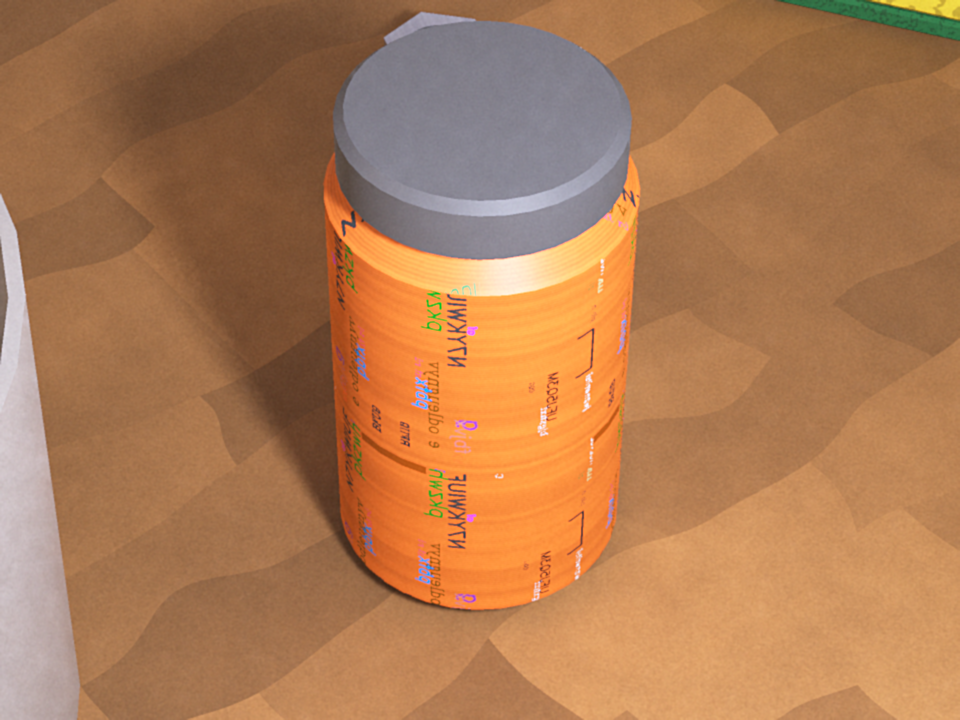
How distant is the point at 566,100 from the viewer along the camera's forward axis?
467 millimetres

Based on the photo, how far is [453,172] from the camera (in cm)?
45.2

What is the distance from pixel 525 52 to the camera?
1.564 ft

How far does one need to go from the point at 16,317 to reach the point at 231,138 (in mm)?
217

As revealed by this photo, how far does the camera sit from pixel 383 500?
20.12 inches

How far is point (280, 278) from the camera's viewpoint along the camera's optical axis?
605 millimetres

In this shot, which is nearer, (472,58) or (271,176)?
(472,58)

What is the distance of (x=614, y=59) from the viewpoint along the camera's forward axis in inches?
26.23

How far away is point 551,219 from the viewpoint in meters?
0.451

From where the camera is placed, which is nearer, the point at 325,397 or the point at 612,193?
the point at 612,193

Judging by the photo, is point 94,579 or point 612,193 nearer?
point 612,193

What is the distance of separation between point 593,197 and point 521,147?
0.017m

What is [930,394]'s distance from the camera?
1.900 ft

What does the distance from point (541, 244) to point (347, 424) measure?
0.075m

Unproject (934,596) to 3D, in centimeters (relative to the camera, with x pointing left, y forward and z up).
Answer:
(-10.0, 53.6, -5.2)

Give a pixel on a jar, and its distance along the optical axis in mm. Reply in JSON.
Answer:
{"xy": [480, 309], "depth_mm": 460}

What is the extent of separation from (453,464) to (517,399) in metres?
0.023

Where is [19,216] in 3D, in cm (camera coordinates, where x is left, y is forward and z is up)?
(11.7, 62.0, 3.7)
